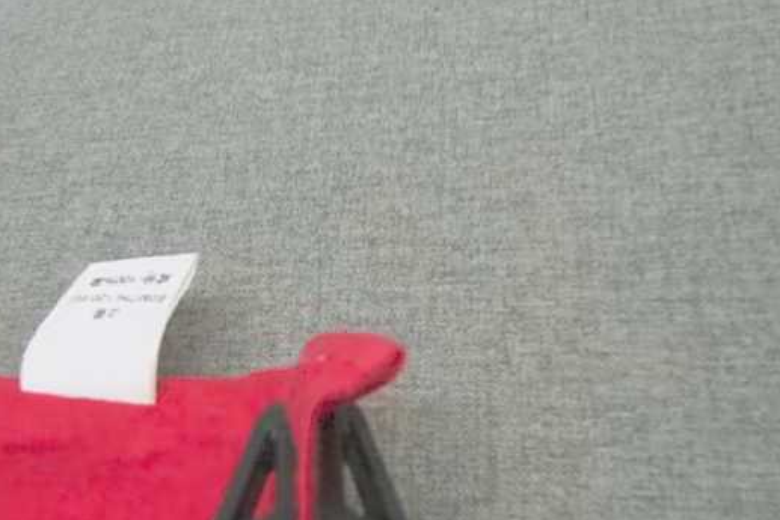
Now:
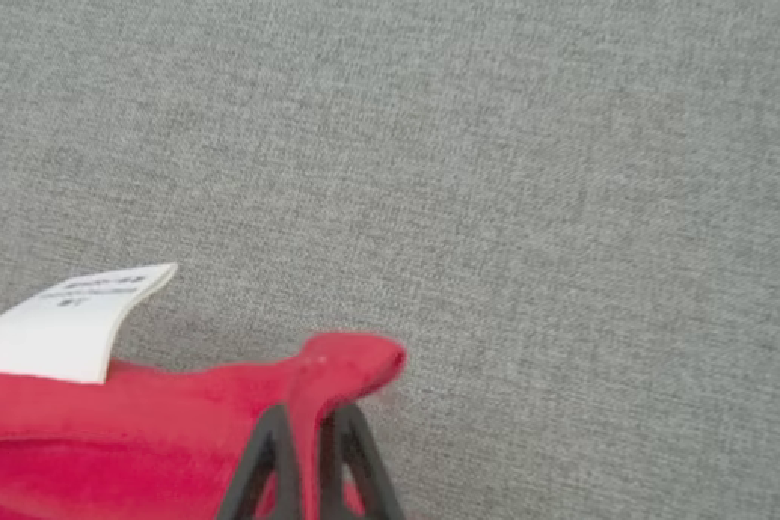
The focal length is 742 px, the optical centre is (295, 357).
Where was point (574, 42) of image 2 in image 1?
[445, 258]
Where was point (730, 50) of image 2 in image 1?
[639, 232]
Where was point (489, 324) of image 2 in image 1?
out of view
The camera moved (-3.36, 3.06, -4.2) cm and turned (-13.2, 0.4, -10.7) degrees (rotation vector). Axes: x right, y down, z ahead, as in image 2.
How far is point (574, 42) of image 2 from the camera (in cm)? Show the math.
In image 1: (445, 258)
Lens distortion: small
Corrected for the turn = (445, 258) rotated by (13.2, -0.4, 10.7) degrees = (481, 108)
Disparity in x = 481 - 574 = -93 px
Pixels from centre = 481 - 295 = 186 px
Depth = (focal length * move right - pixels from centre * move ahead) / disparity = (742 * (-3.36) - 186 * (-4.2)) / (-93) = (-2493.12 - (-781.2)) / (-93) = -1711.92 / (-93) = 18.4 cm
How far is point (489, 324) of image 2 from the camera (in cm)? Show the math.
In image 1: out of view, so can't triangulate
Estimated depth ~ 16.2 cm
